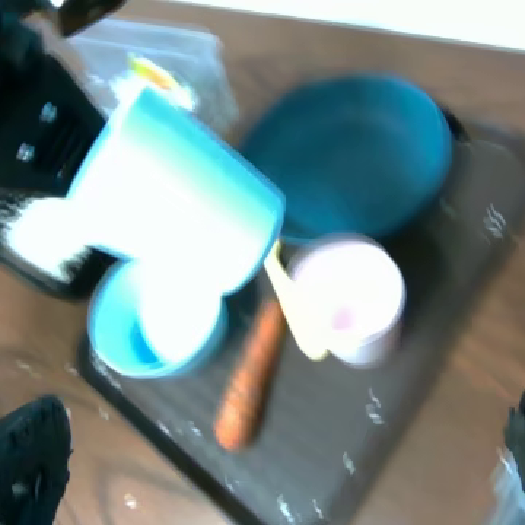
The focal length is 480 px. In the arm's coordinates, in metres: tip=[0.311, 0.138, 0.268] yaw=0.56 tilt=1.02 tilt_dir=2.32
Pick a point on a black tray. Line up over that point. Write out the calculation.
Black tray: at (296, 480)
Where the gripper would land: (401, 520)
Gap right in the image ≈ -0.072 m
Gap up in the image ≈ 0.026 m
Image right, in the arm's axes = (cos(yaw), sin(yaw)) = (cos(0.56), sin(0.56)) = (0.847, 0.531)
Image up, in the arm's axes = (-sin(yaw), cos(yaw)) = (-0.531, 0.847)
Move = gap right * image right + gap up * image up = -0.072 * (0.847, 0.531) + 0.026 * (-0.531, 0.847) = (-0.075, -0.016) m
Goal = tip + move = (0.311, 0.138) + (-0.075, -0.016) = (0.236, 0.122) m
Length of the move = sqrt((-0.075)^2 + (-0.016)^2) = 0.077 m
Lined up already (within 0.02 m)? 0.077 >= 0.02, so no
